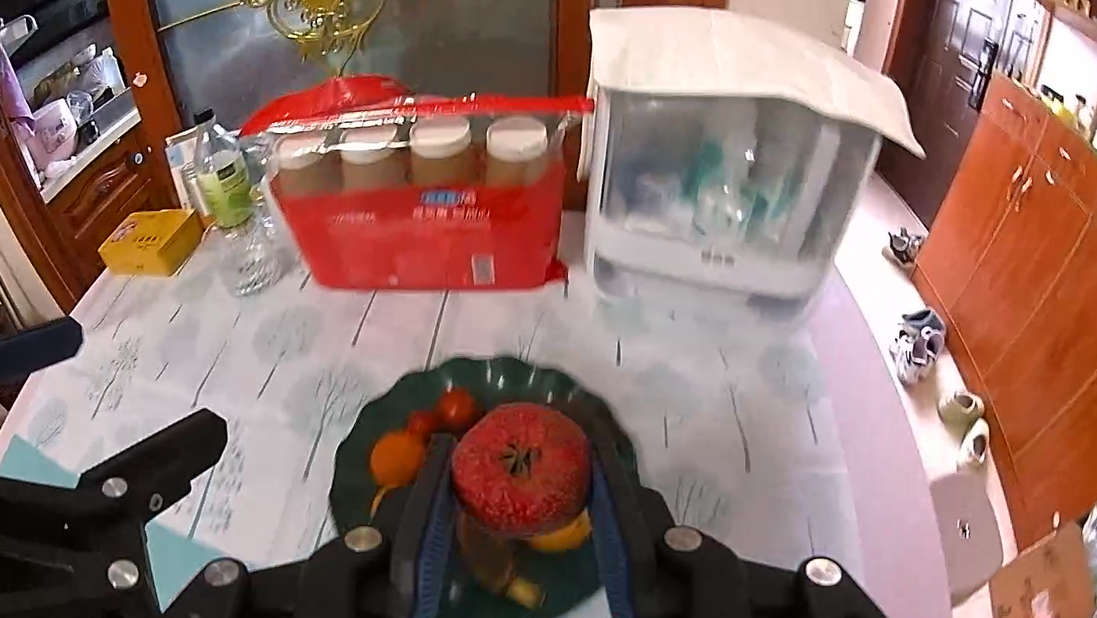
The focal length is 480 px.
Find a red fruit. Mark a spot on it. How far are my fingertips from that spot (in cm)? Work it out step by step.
Where the fingertips would meet: pixel (524, 454), depth ≈ 12.9 cm
Red fruit: pixel (520, 468), depth ≈ 10.2 cm
Ahead = object depth - fingertip depth = 10.2 - 12.9 = -2.7 cm
Right of the fingertips ≈ -0.1 cm
Down from the fingertips ≈ -0.5 cm
Distance = √(ahead² + right² + down²) = √((-2.7)² + (-0.1)² + (-0.5)²) = 2.7 cm
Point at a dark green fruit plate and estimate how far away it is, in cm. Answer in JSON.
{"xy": [568, 580], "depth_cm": 30.1}
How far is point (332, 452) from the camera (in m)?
0.388
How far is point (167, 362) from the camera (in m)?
0.451
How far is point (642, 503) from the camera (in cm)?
9.2
